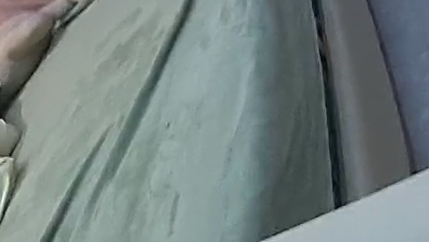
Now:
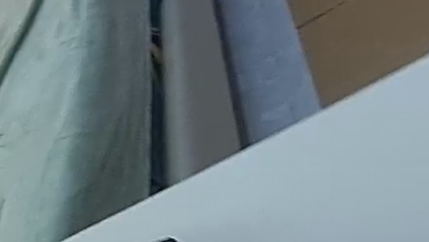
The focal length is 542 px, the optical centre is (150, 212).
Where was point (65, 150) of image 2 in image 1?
[249, 142]
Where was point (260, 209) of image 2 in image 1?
out of view
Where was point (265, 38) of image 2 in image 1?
[418, 32]
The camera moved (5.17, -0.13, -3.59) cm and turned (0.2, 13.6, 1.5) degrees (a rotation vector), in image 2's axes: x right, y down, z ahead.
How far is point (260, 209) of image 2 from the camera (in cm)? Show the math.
In image 1: out of view, so can't triangulate
Depth by eye ≈ 27.7 cm
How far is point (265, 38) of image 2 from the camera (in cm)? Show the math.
In image 1: (418, 32)
Lens distortion: too large to triangulate
Depth by eye ≈ 112.6 cm
